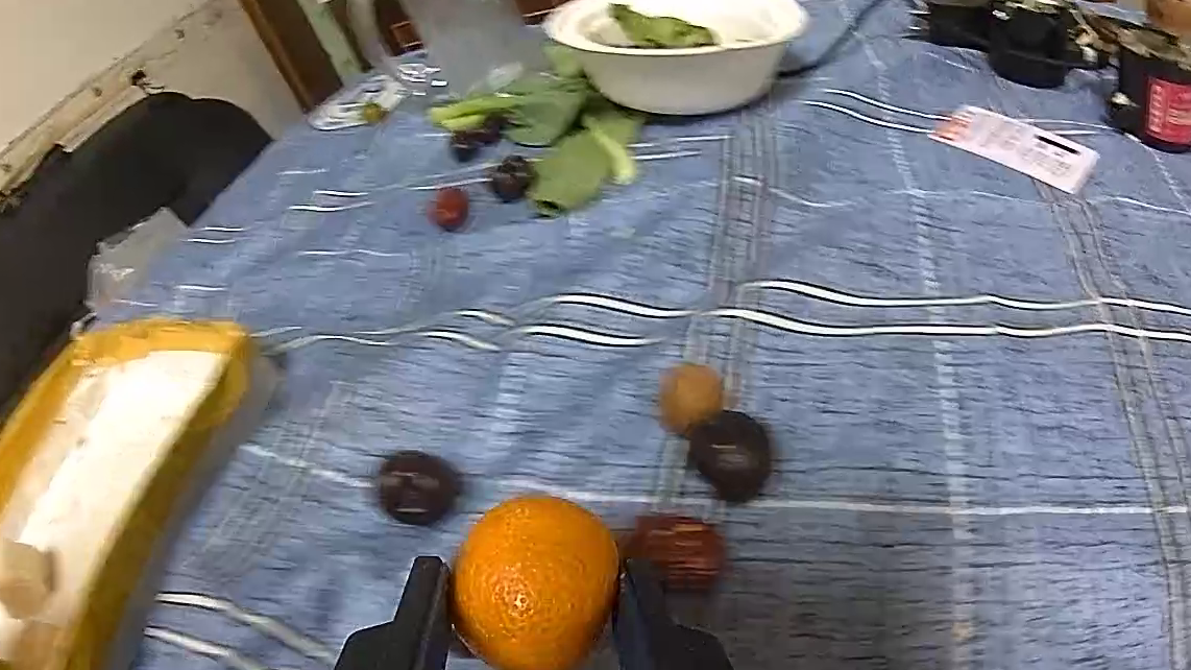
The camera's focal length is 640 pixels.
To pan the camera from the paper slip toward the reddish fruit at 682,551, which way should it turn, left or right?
left
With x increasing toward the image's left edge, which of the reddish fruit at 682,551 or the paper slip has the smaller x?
the paper slip
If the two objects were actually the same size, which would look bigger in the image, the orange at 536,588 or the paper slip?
the orange
